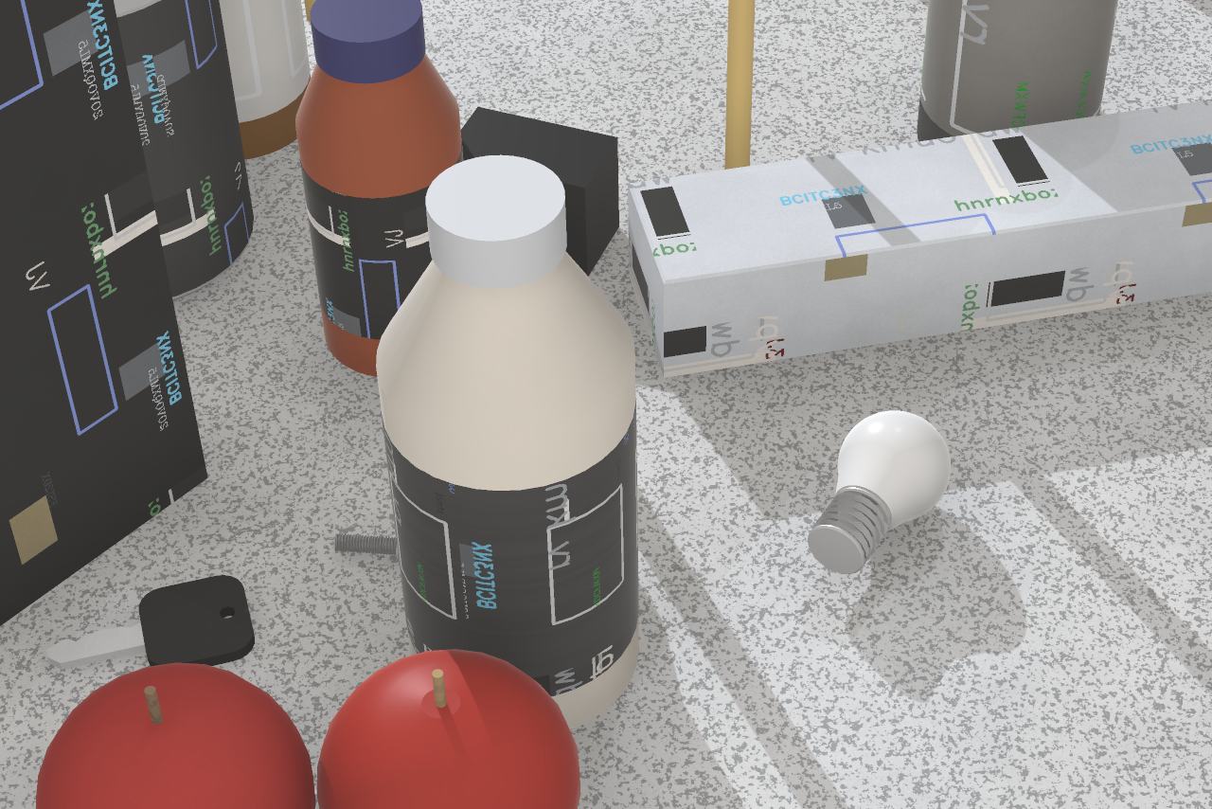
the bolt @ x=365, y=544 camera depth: 60.1cm
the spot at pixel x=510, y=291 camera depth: 48.0cm
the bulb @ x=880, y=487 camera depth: 58.7cm
